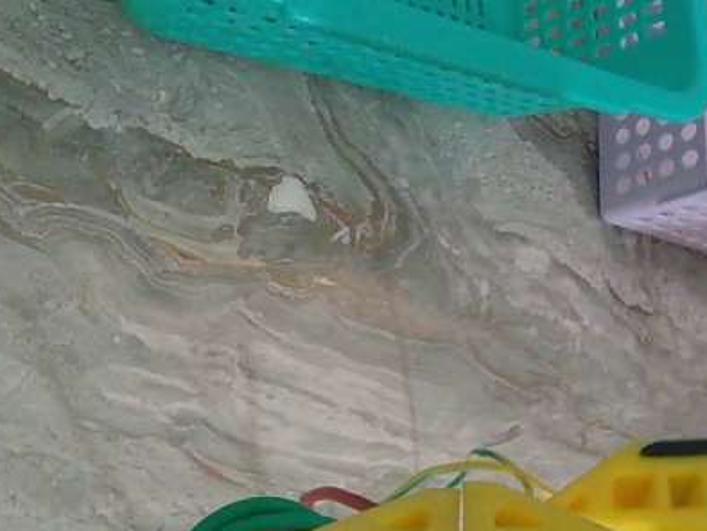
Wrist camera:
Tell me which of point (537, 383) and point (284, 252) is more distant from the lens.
For point (537, 383) versus point (284, 252), the deeper object is point (537, 383).
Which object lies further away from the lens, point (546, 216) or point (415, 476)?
As for point (546, 216) and point (415, 476), the farther away is point (546, 216).
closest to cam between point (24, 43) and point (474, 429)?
Point (24, 43) and point (474, 429) differ in depth, and the closer of them is point (24, 43).
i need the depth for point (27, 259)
Point (27, 259) has a depth from the camera of 25.5 cm.
